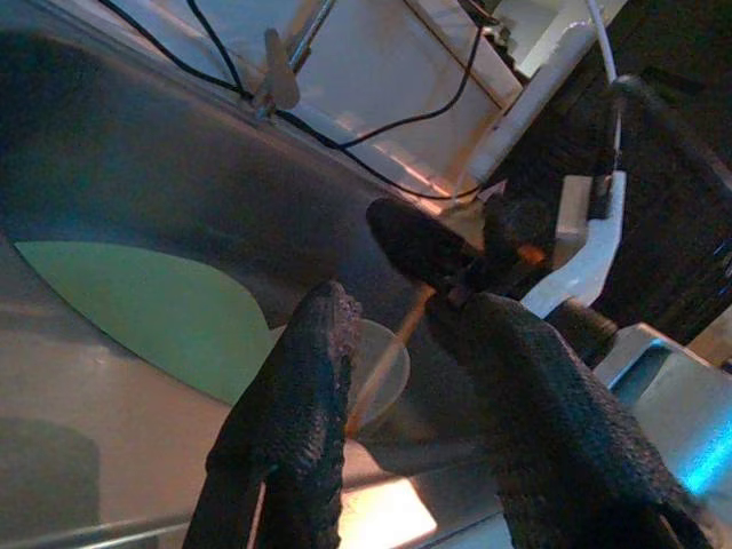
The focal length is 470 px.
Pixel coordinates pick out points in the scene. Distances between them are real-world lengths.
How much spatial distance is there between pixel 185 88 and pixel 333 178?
0.187 meters

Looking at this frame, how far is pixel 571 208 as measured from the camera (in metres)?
0.194

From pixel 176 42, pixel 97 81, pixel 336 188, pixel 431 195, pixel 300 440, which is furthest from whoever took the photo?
pixel 431 195

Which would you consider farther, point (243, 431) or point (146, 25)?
point (146, 25)

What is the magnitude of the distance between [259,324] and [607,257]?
0.344 meters

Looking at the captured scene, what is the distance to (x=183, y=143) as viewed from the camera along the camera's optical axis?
1.401ft

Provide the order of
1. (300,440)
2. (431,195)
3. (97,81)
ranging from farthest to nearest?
(431,195), (97,81), (300,440)

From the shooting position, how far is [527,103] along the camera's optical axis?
25.31 inches

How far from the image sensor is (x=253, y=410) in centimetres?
6.6

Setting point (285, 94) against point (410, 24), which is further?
point (410, 24)

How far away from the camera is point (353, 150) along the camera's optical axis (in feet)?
2.109

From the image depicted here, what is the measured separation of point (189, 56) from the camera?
0.462m

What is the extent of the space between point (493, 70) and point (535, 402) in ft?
2.333

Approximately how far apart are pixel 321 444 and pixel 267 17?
52.6 centimetres

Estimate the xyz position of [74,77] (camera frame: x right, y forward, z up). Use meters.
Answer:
(-0.220, 0.339, 0.146)

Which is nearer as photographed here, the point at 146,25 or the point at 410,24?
the point at 146,25

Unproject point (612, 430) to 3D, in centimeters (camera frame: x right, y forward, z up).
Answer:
(3.2, 6.0, -2.1)

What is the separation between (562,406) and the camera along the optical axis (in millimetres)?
64

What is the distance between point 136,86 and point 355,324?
0.379m

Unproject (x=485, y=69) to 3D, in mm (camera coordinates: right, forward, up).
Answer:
(168, 673, 300)

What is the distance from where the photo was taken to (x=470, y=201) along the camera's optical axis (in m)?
0.659

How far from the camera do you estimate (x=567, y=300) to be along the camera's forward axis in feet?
0.603

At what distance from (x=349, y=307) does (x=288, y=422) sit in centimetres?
3.9
